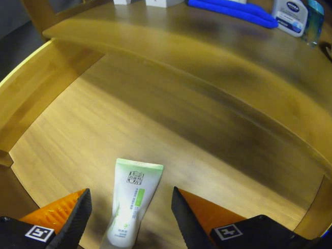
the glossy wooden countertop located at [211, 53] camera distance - 4.7 inches
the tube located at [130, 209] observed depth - 6.1 inches
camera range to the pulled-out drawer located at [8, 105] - 6.2 inches
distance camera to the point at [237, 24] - 6.4 inches
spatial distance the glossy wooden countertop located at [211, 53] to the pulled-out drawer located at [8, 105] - 10.5 inches
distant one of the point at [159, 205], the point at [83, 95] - The point at [83, 95]
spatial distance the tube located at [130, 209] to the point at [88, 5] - 13.9 inches
